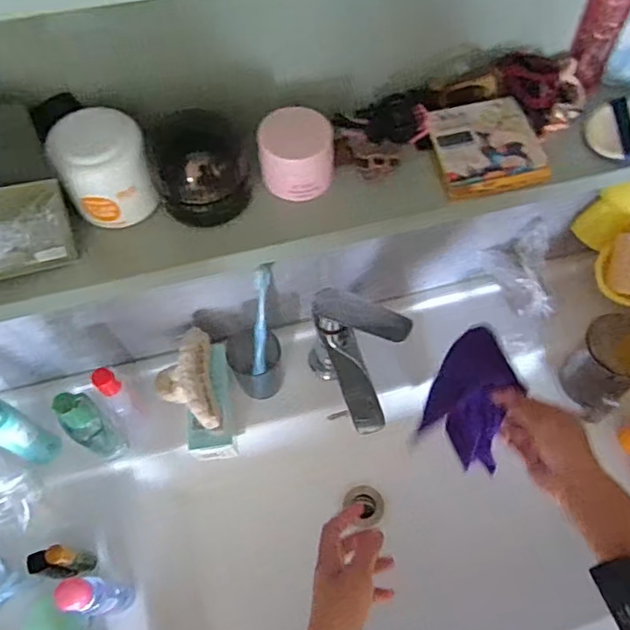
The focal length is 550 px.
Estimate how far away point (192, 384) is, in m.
0.615
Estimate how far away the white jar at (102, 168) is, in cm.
36.4
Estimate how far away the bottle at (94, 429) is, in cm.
59.1
